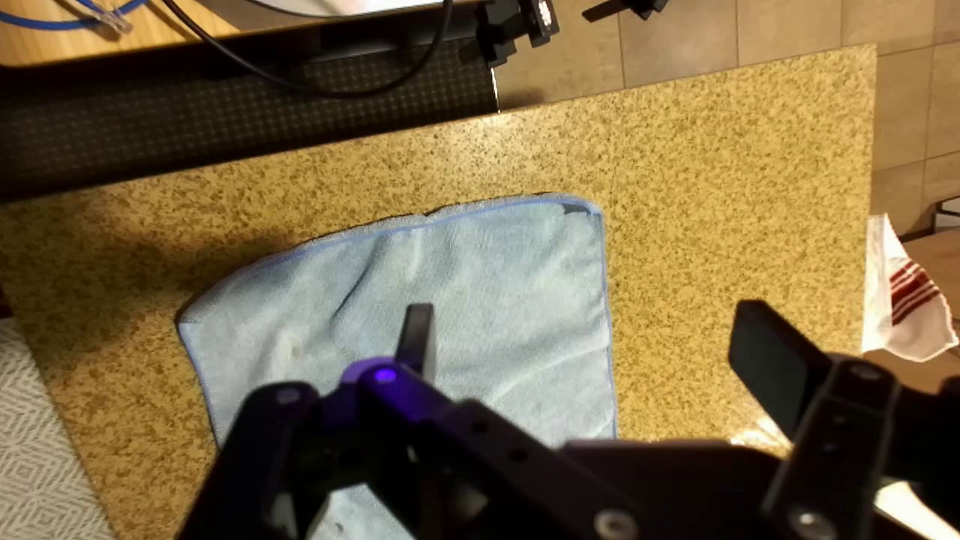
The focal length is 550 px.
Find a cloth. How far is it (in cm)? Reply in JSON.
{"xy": [495, 285], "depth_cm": 53.2}
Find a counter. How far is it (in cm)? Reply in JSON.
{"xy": [735, 188], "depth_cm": 58.4}
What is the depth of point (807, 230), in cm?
62.6
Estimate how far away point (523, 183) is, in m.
0.52
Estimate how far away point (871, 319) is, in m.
0.79
